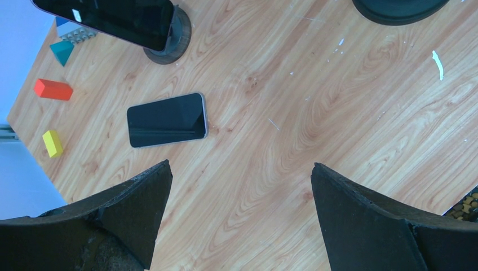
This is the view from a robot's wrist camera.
For the phone seen at (168,121), the width is seven centimetres.
The camera depth at the dark smartphone seen at (135,20) is thirty centimetres.
Between the yellow block and the phone seen at (168,121), the nearer to the camera turns out to be the phone.
